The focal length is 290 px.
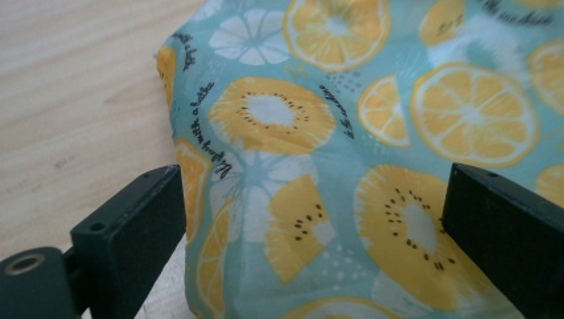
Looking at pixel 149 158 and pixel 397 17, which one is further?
pixel 149 158

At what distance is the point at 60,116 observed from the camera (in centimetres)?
16.2

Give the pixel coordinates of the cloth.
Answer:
[333, 165]

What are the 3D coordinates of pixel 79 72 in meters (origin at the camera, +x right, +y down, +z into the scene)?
(-0.122, -0.053, 0.173)

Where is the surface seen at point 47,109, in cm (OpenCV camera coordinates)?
(-13.4, -2.9, 16.3)

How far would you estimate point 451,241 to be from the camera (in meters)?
0.08

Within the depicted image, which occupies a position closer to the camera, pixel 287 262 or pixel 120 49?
pixel 287 262

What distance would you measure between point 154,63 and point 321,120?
0.13 meters

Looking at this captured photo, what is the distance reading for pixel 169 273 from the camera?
5.20 inches

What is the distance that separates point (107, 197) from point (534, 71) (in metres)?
0.20

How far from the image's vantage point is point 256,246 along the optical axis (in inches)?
2.88

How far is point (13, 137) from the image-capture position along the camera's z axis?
0.16m

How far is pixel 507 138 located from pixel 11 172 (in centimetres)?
22.9

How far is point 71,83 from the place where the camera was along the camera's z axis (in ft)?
0.56

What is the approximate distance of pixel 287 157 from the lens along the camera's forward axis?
3.38 inches

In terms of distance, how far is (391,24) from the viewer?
129 millimetres

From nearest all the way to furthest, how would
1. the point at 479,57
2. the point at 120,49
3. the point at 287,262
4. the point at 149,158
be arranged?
the point at 287,262
the point at 479,57
the point at 149,158
the point at 120,49
